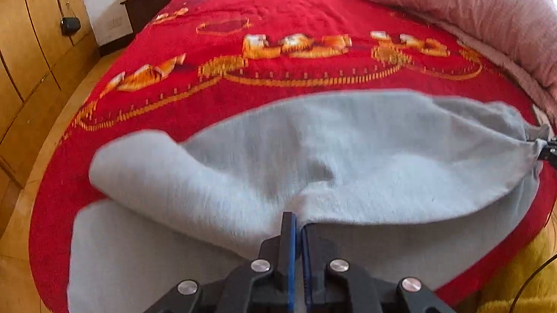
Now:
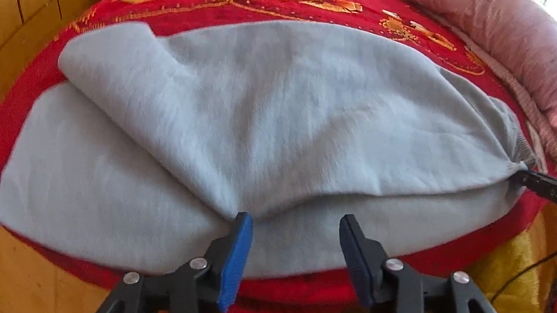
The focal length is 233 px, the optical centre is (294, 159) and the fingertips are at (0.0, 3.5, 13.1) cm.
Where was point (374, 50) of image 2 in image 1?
[368, 111]
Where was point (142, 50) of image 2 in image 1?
[165, 159]
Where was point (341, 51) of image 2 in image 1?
[338, 122]
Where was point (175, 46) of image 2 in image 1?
[192, 152]
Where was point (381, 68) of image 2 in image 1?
[379, 127]
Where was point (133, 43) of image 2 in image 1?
[155, 154]
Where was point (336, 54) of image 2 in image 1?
[335, 127]
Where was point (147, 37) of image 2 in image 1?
[165, 146]
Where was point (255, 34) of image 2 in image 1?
[259, 123]
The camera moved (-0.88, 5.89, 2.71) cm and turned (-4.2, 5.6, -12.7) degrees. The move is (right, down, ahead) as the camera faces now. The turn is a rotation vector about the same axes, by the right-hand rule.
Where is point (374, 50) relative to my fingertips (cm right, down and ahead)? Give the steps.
Same point in image 1: (368, 111)
Lens distortion: too large to triangulate
Depth ~ 20.5 cm
Right of the camera ~ 8.0 cm
Down from the camera ~ -10.9 cm
Offset = (right, down, depth) - fingertips = (8.0, -10.9, 20.5) - (0.0, 3.5, 13.1) = (8.0, -14.4, 7.4) cm
If I closed now, would that point be between the fingertips? no
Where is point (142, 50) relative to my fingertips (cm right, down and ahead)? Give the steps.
Same point in image 1: (165, 159)
Lens distortion: too large to triangulate
Depth ~ 14.3 cm
Right of the camera ~ -12.2 cm
Down from the camera ~ -8.8 cm
Offset = (right, down, depth) - fingertips = (-12.2, -8.8, 14.3) - (0.0, 3.5, 13.1) = (-12.2, -12.3, 1.2) cm
If I closed now, would that point be between the fingertips? no
